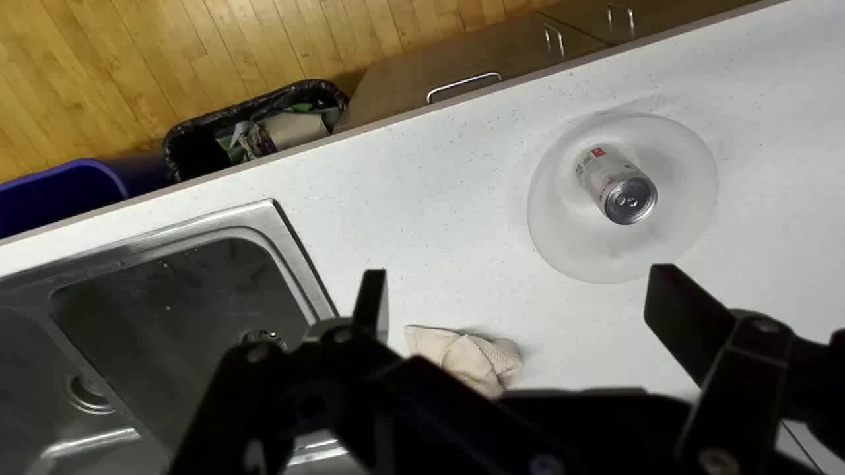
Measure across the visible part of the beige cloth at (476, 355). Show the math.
Physical span: about 14.8 cm
Edges: (427, 326), (514, 377)
Span in pixels = sqrt((514 - 427)^2 + (377 - 326)^2) = 101 px
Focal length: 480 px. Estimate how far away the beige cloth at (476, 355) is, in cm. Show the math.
Distance = focal length * physical span / span in pixels = 480 * 14.8 / 101 = 70.3 cm
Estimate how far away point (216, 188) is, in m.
0.599
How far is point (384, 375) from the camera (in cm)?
9.4
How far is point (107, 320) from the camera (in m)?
0.796
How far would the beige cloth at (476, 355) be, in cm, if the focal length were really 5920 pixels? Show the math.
Distance = focal length * physical span / span in pixels = 5920 * 14.8 / 101 = 867.5 cm
